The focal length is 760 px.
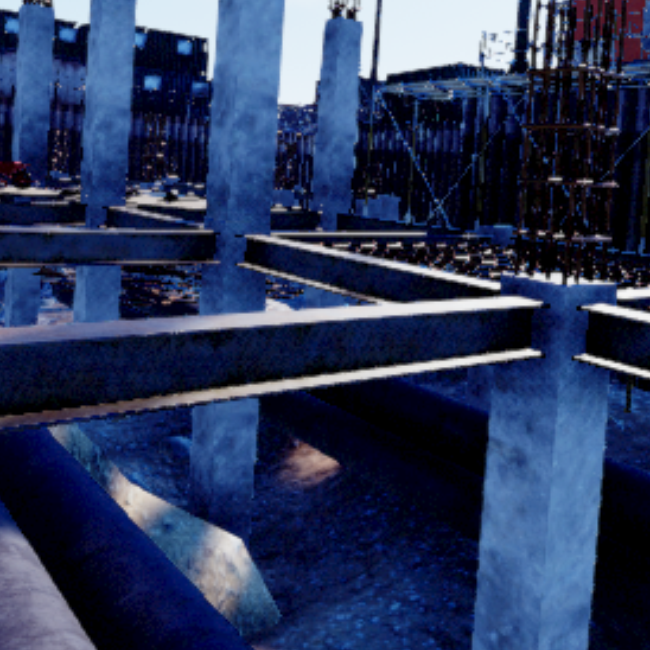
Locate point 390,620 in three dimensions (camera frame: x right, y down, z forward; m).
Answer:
(0.74, 3.08, 8.77)

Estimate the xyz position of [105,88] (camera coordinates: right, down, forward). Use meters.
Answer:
(-3.77, -4.16, 12.87)

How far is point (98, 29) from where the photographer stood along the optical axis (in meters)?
12.7

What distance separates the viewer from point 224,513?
10.0 meters

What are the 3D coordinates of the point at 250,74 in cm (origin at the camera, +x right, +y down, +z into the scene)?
(-89, -309, 893)

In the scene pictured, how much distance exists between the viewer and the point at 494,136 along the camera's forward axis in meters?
17.8

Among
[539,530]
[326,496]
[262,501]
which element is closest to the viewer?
[539,530]

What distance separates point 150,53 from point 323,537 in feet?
123

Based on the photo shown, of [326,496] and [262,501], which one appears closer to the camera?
[326,496]

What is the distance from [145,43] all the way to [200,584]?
3931 centimetres

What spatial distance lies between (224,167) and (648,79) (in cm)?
960

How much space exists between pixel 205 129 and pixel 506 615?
37642 mm

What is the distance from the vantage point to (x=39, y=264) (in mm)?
8217

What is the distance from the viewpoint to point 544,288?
5.36 metres

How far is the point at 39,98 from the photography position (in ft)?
55.7

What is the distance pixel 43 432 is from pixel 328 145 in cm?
923

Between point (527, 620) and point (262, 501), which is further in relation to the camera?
point (262, 501)

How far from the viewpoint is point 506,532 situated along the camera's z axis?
5.87 meters

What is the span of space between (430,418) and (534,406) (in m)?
4.47

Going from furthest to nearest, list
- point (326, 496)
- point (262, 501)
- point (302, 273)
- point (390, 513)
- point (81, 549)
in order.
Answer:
point (262, 501), point (326, 496), point (390, 513), point (302, 273), point (81, 549)

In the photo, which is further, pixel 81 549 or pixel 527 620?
pixel 81 549

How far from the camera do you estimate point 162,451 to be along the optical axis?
14951mm

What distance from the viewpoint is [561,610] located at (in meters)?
5.82
